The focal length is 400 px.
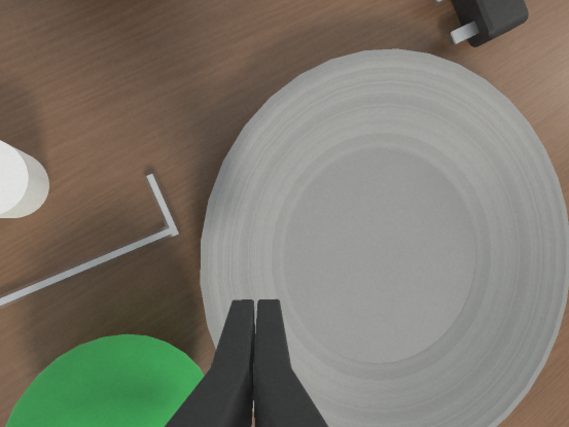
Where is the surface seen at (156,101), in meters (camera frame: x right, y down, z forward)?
(-0.054, -0.048, 0.172)

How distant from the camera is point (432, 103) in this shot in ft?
0.635

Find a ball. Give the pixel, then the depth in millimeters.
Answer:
(92, 418), 107 millimeters

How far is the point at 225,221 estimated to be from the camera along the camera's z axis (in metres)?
0.158

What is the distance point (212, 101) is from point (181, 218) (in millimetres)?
54

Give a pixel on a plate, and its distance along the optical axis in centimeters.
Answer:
(395, 250), 19.9 centimeters

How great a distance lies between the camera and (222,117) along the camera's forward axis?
180 millimetres

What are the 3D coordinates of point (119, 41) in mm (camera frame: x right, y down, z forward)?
(-69, -71, 169)

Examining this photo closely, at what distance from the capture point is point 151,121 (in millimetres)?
171

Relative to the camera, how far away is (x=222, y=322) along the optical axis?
15.5cm

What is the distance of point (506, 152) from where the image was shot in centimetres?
20.3

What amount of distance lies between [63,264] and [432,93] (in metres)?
0.178

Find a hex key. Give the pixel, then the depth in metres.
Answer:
(103,256), 0.160 metres

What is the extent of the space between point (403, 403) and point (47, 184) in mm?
183

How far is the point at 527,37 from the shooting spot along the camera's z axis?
232mm

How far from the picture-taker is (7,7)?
0.516ft

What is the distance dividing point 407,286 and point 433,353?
37 millimetres
